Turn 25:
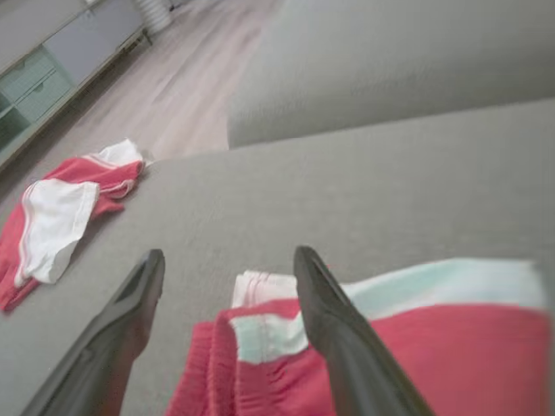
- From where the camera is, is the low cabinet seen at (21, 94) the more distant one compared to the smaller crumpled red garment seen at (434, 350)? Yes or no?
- yes
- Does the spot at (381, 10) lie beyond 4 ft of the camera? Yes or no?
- no
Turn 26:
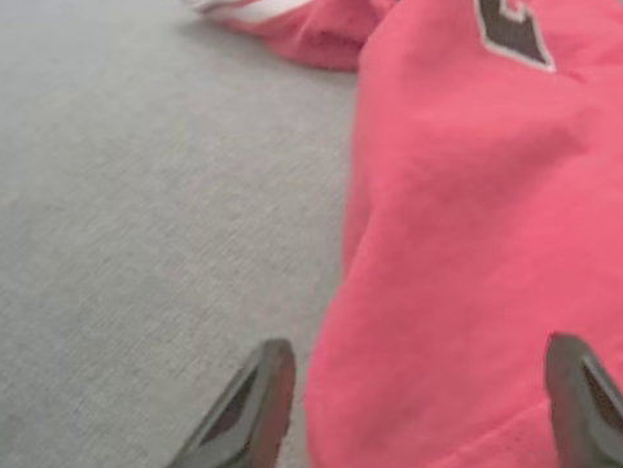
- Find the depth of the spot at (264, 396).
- 0.3 ft
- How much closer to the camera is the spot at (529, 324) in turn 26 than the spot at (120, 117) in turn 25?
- 5.5 ft
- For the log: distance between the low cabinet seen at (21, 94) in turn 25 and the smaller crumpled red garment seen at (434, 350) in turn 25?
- 8.0 ft
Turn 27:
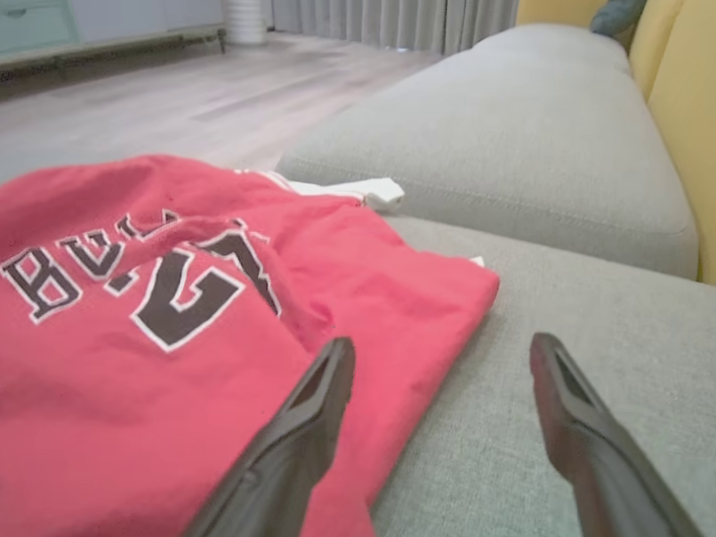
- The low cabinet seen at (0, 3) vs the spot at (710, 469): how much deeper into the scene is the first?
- 5.9 ft
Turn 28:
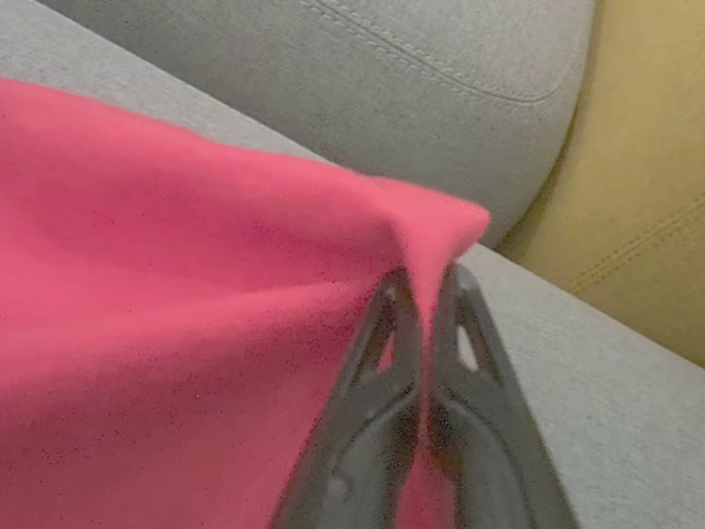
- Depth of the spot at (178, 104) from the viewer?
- 0.9 ft
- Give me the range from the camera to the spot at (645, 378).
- 0.9 ft
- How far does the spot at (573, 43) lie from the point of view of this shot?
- 1.4 ft
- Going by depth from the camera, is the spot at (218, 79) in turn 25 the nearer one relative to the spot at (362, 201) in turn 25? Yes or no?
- no
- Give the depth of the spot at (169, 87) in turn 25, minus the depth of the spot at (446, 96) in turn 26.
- 5.4 ft
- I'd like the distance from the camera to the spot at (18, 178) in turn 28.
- 0.6 ft
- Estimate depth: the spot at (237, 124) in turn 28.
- 0.9 ft
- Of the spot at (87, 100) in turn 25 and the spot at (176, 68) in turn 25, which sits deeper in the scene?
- the spot at (87, 100) in turn 25
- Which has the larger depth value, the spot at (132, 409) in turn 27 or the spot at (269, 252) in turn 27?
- the spot at (269, 252) in turn 27
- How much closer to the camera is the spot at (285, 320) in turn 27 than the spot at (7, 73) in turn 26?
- 0.5 ft
